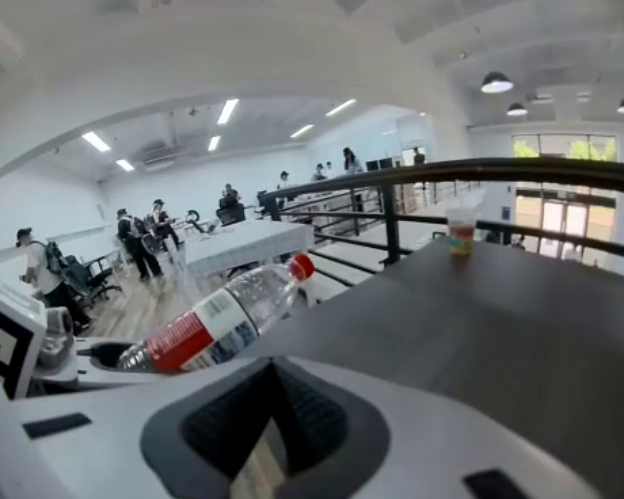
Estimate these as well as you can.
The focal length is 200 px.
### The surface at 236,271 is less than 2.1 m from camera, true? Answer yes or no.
No

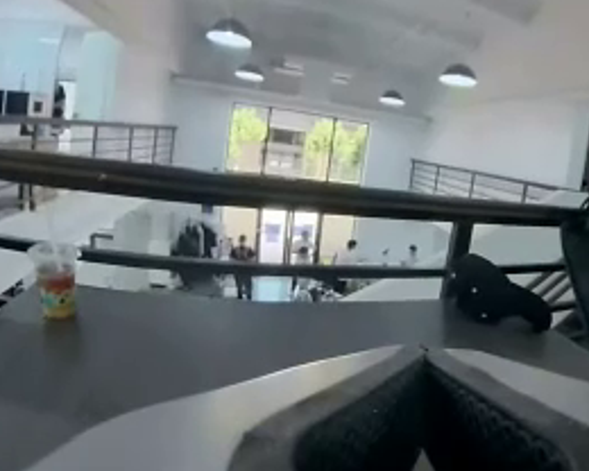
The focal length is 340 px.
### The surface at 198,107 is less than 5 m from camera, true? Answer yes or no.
No

